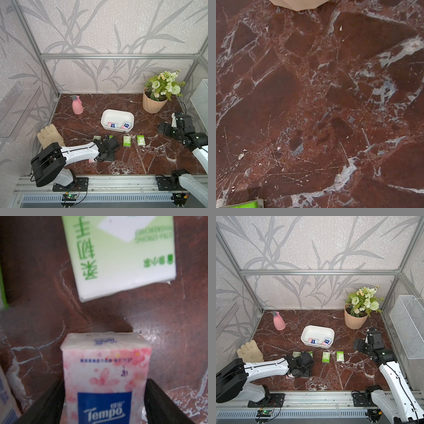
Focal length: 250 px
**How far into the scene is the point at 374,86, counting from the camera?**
Looks like 299 mm.

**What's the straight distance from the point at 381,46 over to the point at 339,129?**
It's about 104 mm.

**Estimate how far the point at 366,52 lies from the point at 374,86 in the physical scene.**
The distance is about 42 mm.

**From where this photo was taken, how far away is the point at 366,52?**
Approximately 313 mm.

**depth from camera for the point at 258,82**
Somewhere near 332 mm.

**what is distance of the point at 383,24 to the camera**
318 mm, roughly.

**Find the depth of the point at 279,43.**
That's 341 mm.

